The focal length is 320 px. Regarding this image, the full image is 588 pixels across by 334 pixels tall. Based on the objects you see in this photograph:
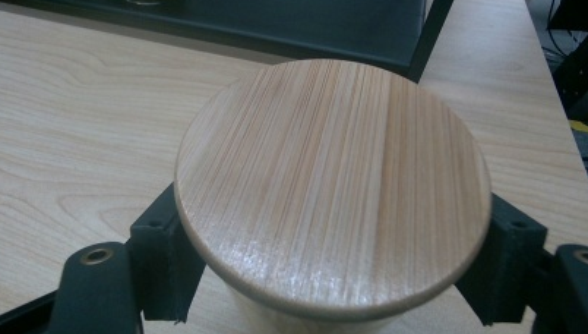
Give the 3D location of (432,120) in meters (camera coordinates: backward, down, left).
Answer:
(-0.083, -0.012, -0.036)

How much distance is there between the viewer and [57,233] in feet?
0.527

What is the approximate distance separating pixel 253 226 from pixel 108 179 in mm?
155

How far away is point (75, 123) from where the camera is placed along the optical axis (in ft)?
0.680

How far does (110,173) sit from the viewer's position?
18.4 centimetres

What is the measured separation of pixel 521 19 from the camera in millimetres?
310

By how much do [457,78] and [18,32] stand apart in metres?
0.371

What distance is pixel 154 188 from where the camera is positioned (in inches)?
7.04

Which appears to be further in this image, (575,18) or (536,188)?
(575,18)

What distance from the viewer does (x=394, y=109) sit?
8.5 centimetres

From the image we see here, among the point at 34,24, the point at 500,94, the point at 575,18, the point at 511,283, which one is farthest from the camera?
the point at 575,18

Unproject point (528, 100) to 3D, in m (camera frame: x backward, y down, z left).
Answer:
(-0.237, -0.050, -0.175)

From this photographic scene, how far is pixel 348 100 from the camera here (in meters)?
0.087

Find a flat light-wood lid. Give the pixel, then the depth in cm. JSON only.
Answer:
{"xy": [332, 183], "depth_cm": 7.0}

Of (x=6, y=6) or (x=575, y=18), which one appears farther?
(x=575, y=18)

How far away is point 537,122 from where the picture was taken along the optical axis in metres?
0.222

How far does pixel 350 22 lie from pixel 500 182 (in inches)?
6.90

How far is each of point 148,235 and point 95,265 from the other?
1.1 cm
